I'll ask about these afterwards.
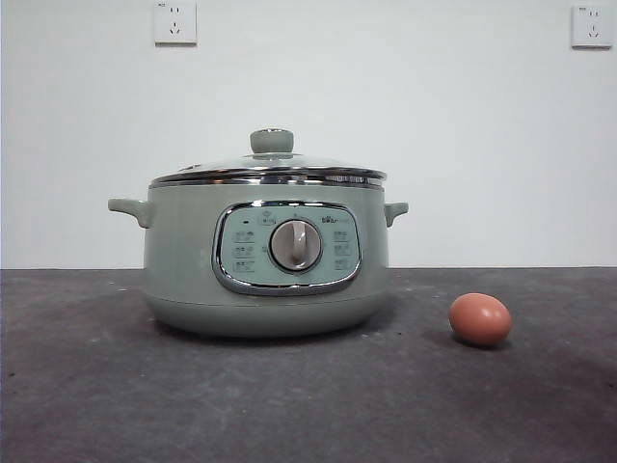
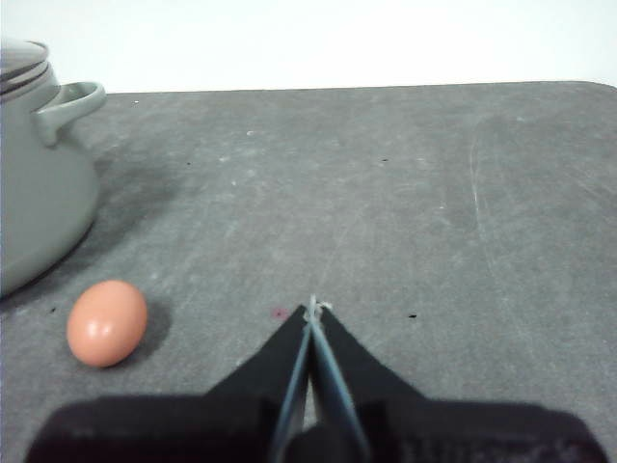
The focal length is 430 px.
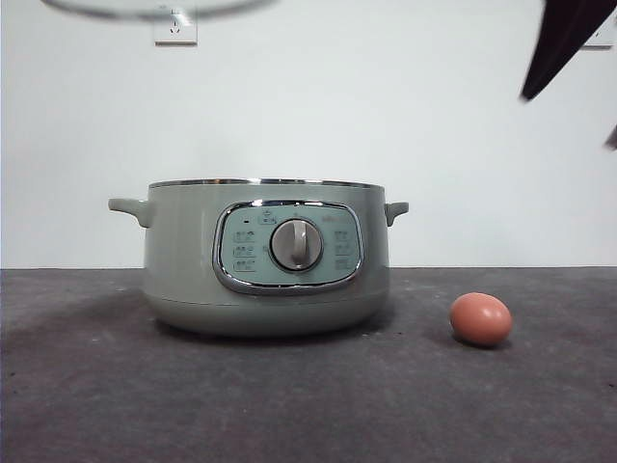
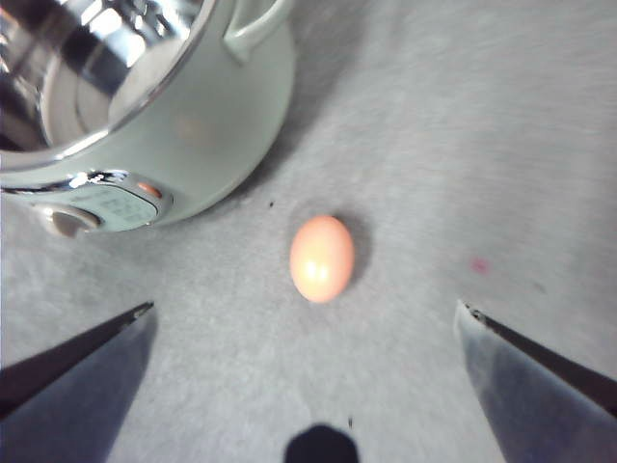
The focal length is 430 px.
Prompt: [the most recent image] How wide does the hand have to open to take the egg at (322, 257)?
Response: about 4.3cm

